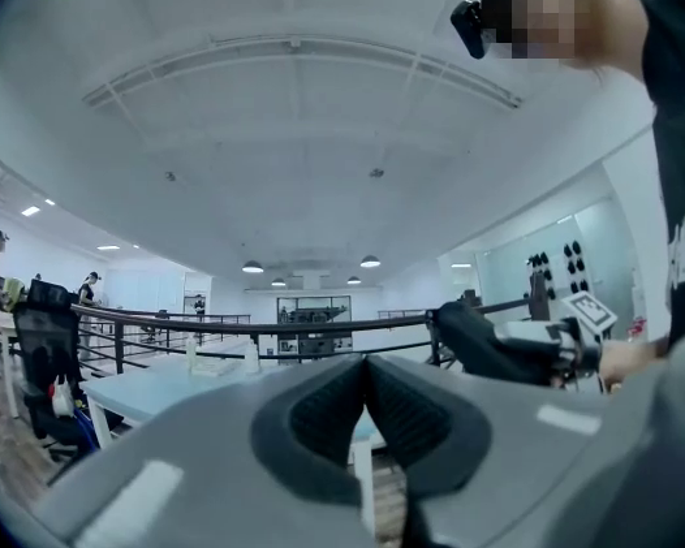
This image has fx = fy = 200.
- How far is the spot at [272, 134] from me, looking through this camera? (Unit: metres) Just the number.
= 2.49
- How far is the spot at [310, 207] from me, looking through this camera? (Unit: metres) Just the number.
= 4.47
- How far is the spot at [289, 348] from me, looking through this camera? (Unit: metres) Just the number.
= 8.52
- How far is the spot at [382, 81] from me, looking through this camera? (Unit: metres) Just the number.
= 1.71
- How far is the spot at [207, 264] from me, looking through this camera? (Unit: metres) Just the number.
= 5.01
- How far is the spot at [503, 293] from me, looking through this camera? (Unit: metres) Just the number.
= 4.17
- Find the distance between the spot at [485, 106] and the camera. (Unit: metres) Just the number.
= 1.79
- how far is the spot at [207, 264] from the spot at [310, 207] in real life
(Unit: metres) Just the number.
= 3.35
